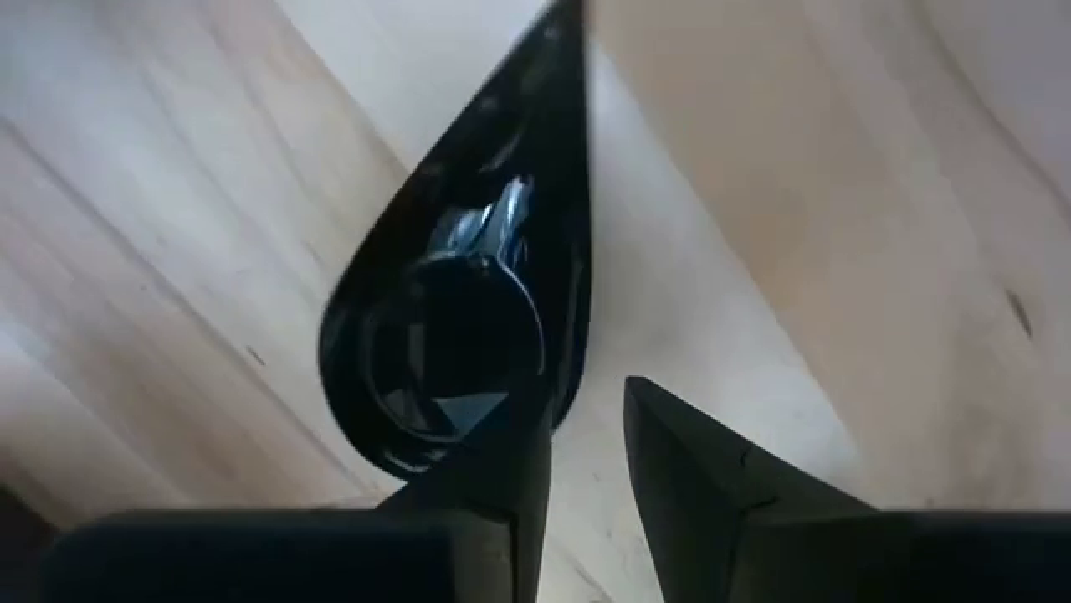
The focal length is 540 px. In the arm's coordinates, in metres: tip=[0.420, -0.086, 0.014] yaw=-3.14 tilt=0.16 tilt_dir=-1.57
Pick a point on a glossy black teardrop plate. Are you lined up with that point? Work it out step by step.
Glossy black teardrop plate: pixel (461, 335)
Going straight down, the gripper lands at: (583, 379)
Gap right in the picture ≈ -0.026 m
Gap up in the picture ≈ 0.011 m
Picture right, in the arm's axes = (cos(yaw), sin(yaw)) = (cos(-3.14), sin(-3.14)) = (-1.000, -0.002)
Picture up, in the arm's axes = (-sin(yaw), cos(yaw)) = (0.002, -1.000)
Move = gap right · picture right + gap up · picture up = -0.026 · (-1.000, -0.002) + 0.011 · (0.002, -1.000) = (0.026, -0.011) m
New position = tip + move = (0.420, -0.086) + (0.026, -0.011) = (0.446, -0.097) m
Length of the move = √(0.026² + (-0.011)²) = 0.028 m
Lined up (within 0.02 m)? 0.028 ≥ 0.02, so no
